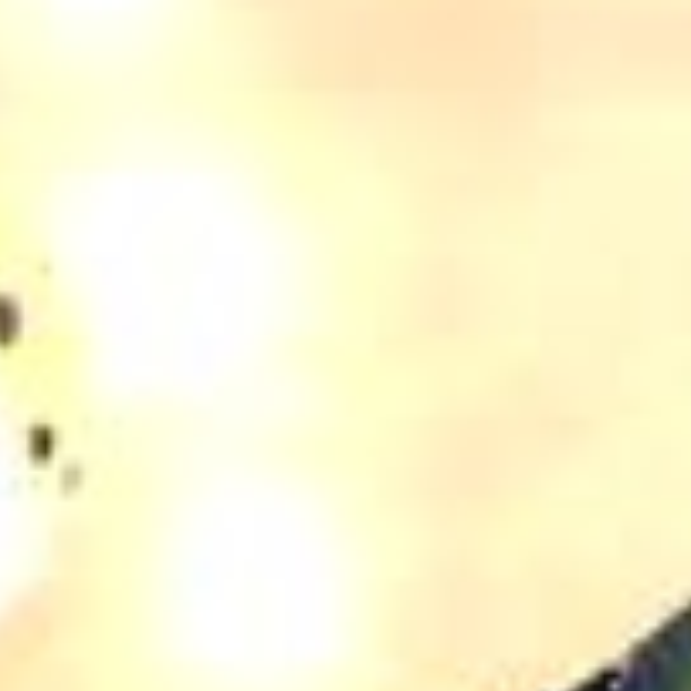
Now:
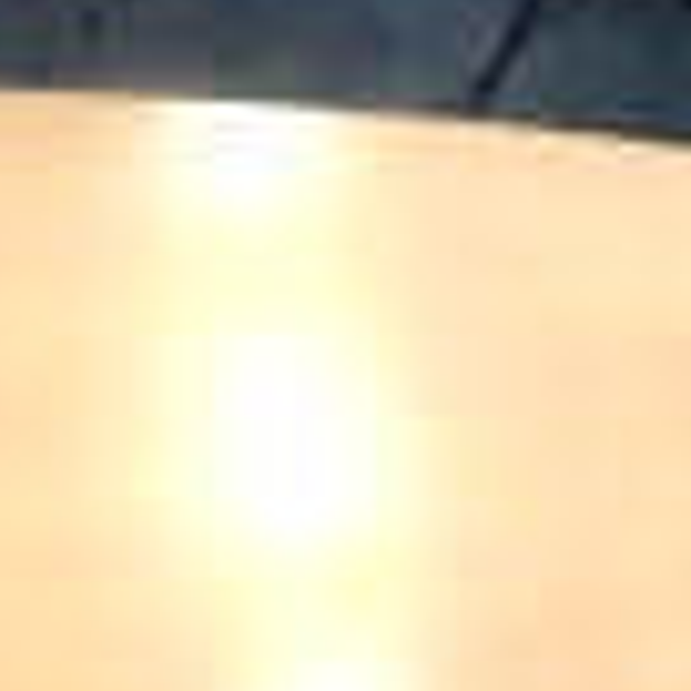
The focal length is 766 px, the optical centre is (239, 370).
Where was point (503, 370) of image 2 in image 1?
[149, 39]
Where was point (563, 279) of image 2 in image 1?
out of view
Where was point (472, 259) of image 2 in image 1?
out of view
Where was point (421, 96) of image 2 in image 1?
out of view
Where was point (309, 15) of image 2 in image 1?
out of view
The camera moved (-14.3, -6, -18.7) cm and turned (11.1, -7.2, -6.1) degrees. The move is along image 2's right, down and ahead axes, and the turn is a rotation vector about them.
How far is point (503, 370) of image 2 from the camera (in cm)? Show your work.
Match in image 1: (149, 39)
Lens distortion: too large to triangulate
Estimated depth ≈ 43.5 cm
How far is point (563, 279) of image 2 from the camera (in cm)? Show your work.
Match in image 1: out of view, so can't triangulate
Estimated depth ≈ 45.8 cm
